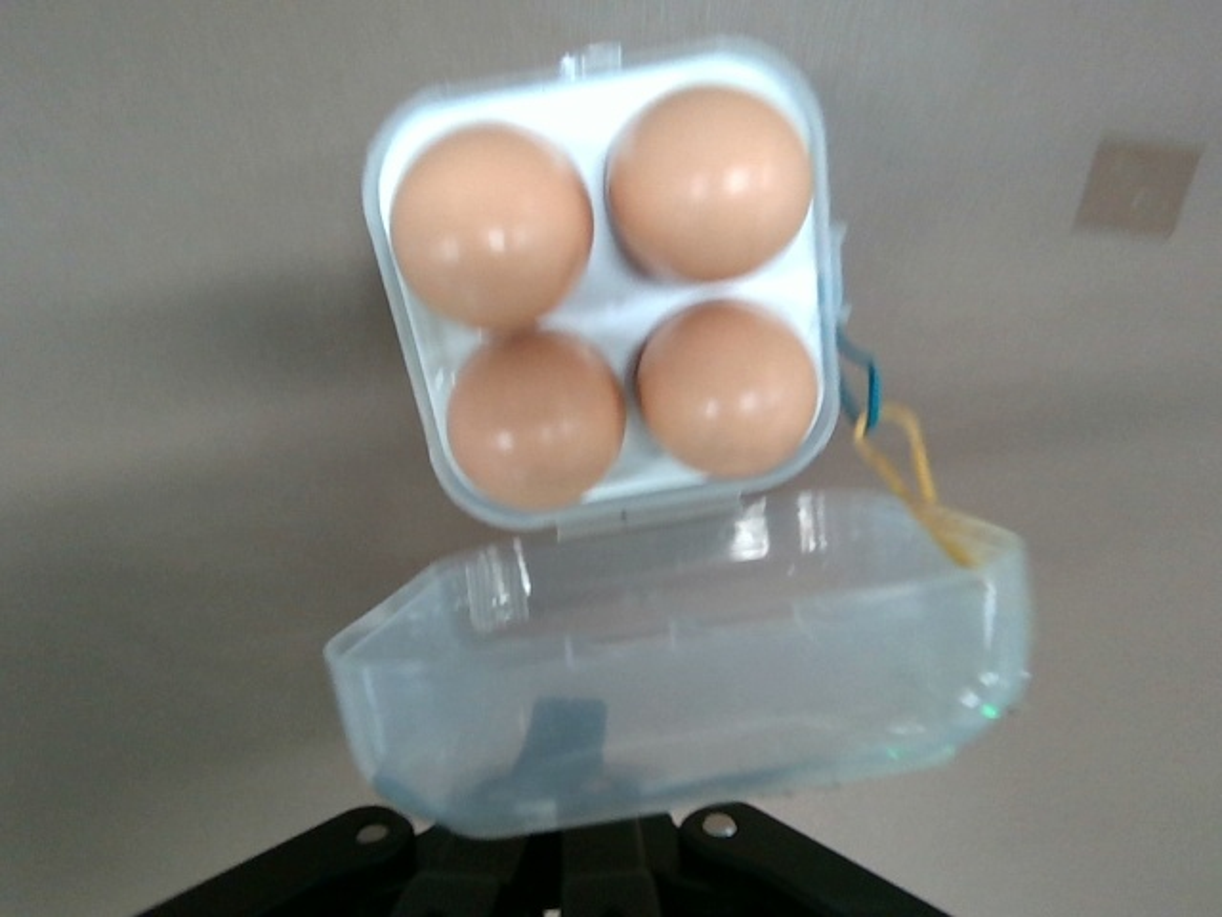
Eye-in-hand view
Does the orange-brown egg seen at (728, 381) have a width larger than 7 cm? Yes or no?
no
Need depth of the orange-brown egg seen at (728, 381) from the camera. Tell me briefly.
15.9 cm, roughly.
